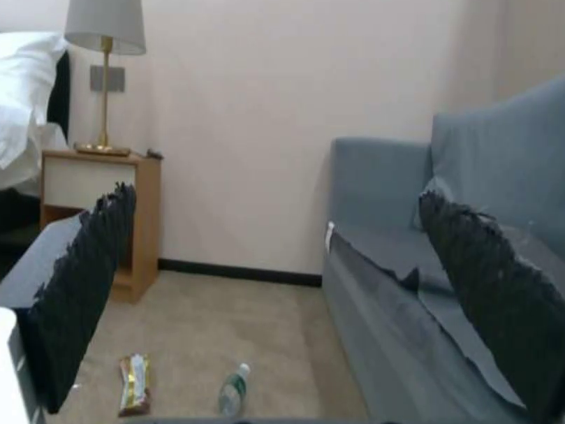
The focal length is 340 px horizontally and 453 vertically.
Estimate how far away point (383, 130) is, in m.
1.676
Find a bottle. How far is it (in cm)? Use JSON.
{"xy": [233, 387], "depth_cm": 87.1}
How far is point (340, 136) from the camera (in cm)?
169.0
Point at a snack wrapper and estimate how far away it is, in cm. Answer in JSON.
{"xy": [135, 383], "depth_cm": 90.6}
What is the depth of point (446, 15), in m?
1.614
